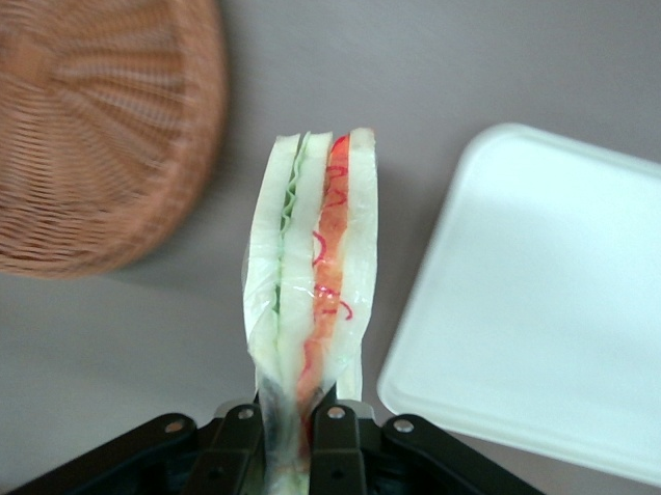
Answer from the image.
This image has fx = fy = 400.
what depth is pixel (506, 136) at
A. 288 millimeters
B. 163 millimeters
A. 288 millimeters
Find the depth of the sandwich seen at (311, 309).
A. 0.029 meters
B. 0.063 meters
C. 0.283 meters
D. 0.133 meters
D. 0.133 meters
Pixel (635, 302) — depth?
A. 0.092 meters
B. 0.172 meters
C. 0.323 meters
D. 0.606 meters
C. 0.323 meters
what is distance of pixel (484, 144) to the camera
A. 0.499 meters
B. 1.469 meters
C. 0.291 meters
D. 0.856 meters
C. 0.291 meters
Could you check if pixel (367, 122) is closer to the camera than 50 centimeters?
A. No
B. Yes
B. Yes
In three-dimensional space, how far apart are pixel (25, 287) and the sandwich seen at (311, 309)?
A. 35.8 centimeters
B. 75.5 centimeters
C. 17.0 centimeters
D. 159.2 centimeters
A. 35.8 centimeters
